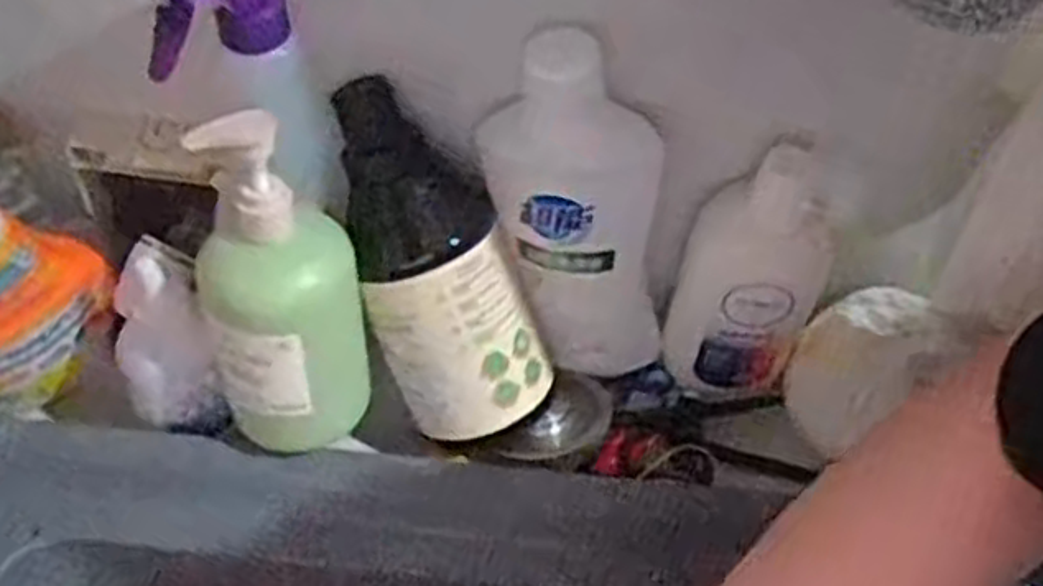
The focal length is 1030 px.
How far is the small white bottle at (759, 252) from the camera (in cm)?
58.4
